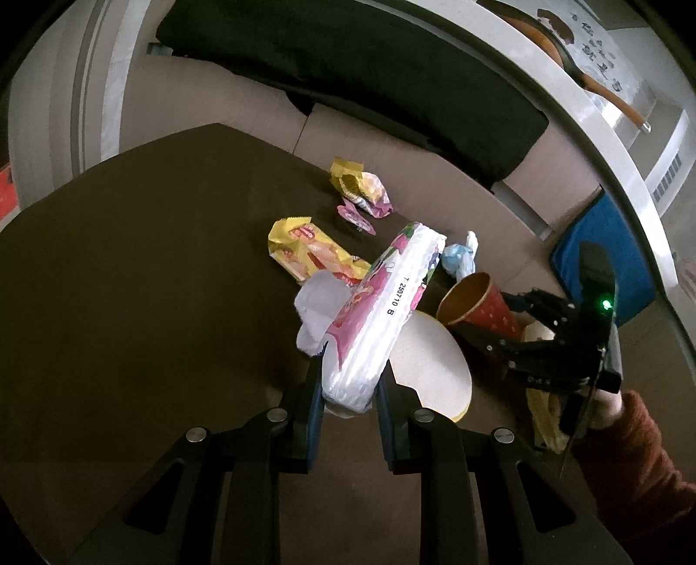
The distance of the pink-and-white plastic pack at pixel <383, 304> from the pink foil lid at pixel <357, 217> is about 0.200 metres.
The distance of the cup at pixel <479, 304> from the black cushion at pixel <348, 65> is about 0.330 metres.
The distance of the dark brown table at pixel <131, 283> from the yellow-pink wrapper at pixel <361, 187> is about 0.269 metres.
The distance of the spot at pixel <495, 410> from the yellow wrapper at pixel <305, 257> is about 0.238 metres.
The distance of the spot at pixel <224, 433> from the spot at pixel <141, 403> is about 0.078 metres.
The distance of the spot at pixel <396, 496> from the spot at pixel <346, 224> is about 0.275 metres.
